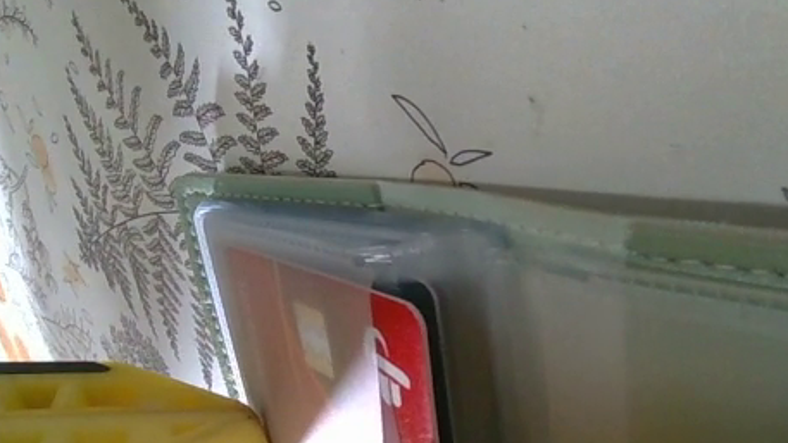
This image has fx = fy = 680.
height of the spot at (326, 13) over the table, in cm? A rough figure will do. Its height is 0 centimetres.
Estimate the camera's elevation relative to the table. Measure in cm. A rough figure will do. It's 6 centimetres up.
